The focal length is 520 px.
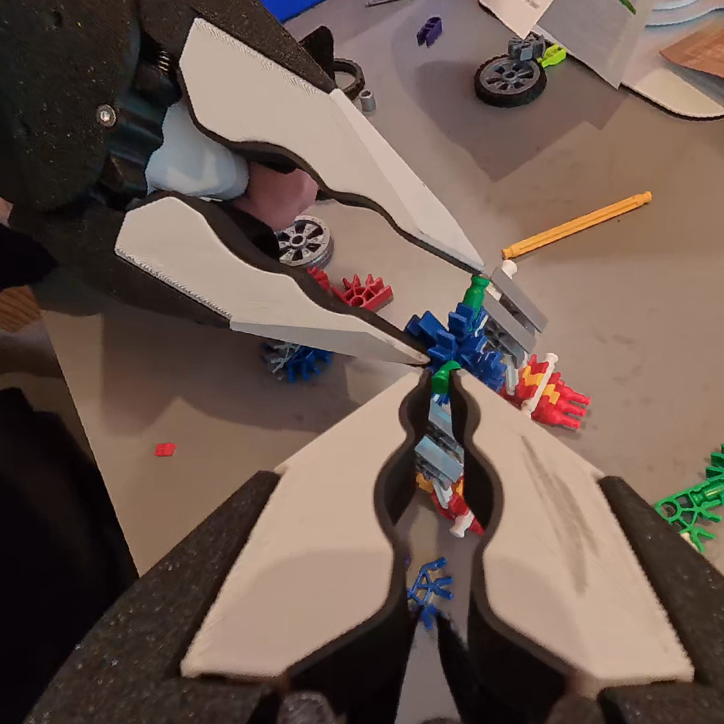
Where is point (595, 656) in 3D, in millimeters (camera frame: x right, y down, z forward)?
(29, 37, 57)

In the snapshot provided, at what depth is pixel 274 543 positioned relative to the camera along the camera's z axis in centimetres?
8.1

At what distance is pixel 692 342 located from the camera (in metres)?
0.225

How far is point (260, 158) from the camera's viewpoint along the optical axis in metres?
0.174

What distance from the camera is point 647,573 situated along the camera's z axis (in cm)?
6.7

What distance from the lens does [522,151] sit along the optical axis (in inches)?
12.65

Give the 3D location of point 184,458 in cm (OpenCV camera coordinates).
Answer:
(-8.3, 5.0, 26.5)

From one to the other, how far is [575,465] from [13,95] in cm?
18.3

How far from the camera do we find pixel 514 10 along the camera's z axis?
243 mm

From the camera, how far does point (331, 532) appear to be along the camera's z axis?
0.267 feet

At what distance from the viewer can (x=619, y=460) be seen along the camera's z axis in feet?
0.672

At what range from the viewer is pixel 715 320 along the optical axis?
0.747 ft

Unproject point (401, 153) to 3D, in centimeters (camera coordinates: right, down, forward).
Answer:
(2.9, -12.6, 34.7)
